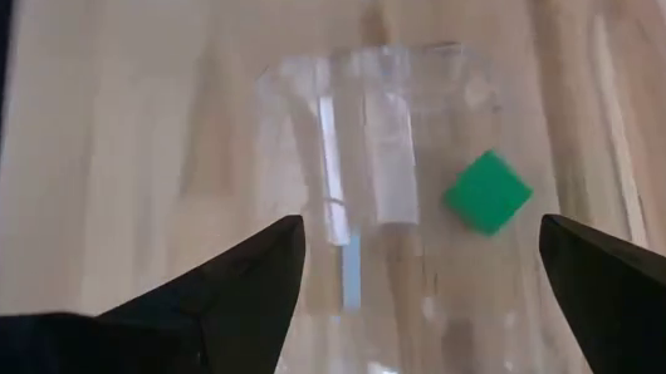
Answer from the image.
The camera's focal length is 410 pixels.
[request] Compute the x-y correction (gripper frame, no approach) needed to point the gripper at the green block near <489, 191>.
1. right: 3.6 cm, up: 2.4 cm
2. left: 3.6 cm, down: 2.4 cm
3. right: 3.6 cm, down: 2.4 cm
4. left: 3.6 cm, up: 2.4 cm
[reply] 3. right: 3.6 cm, down: 2.4 cm
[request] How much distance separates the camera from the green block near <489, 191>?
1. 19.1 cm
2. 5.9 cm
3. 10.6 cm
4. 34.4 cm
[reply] 1. 19.1 cm
